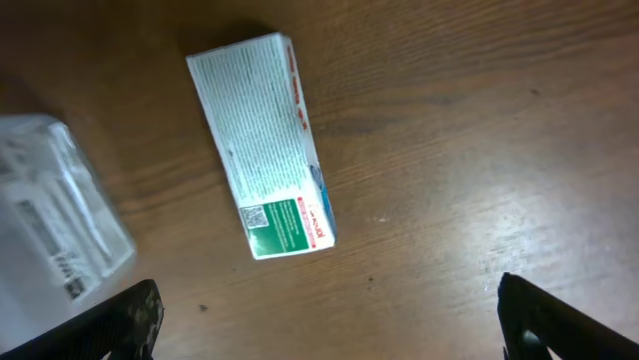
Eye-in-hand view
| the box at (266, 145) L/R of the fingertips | Left. |
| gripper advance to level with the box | 9.3 centimeters. |
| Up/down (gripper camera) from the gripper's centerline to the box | Up. |
